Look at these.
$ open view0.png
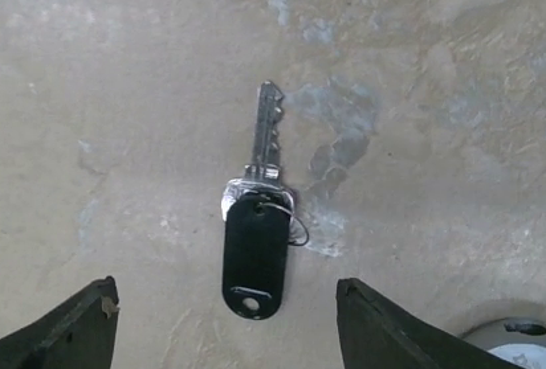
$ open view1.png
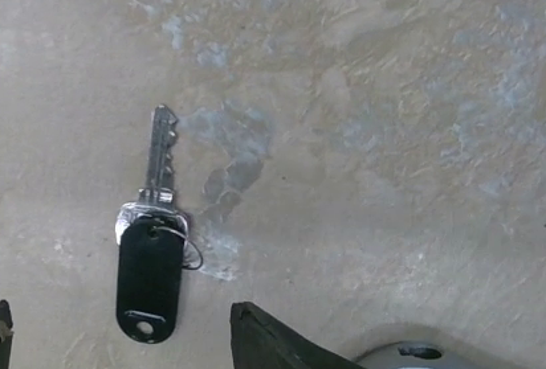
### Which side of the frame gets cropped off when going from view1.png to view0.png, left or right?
right

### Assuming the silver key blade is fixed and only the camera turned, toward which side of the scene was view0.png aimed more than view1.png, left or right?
left

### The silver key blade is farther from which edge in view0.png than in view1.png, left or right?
left

